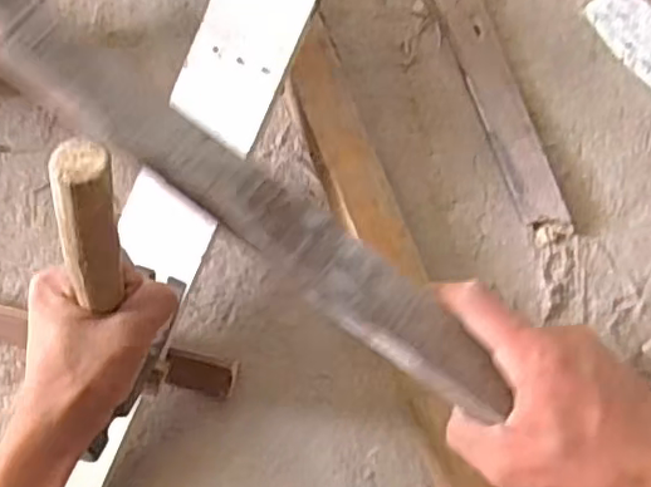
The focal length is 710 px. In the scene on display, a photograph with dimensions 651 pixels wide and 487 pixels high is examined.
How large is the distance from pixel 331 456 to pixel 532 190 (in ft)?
0.793

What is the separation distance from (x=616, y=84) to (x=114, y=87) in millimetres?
378

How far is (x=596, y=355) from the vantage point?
1.051 ft

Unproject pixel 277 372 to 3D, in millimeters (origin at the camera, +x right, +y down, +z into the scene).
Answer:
(-39, 100, 533)

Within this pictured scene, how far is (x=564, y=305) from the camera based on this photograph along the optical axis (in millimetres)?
534

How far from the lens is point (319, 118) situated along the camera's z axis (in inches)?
20.99

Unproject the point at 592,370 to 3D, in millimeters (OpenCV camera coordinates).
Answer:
(112, 57, 316)

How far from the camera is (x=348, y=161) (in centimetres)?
52.6

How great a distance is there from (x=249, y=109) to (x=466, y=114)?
0.543 feet

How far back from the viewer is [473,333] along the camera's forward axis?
338 millimetres

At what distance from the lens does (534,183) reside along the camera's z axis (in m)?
0.540

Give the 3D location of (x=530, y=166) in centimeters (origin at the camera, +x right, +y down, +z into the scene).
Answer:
(14.2, -5.0, 54.1)

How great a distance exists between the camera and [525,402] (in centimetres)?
32.3

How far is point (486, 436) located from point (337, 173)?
0.795 feet

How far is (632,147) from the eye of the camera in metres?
0.549

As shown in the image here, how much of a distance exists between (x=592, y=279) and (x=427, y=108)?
172mm

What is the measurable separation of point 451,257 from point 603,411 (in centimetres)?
24.6

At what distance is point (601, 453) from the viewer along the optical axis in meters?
0.304
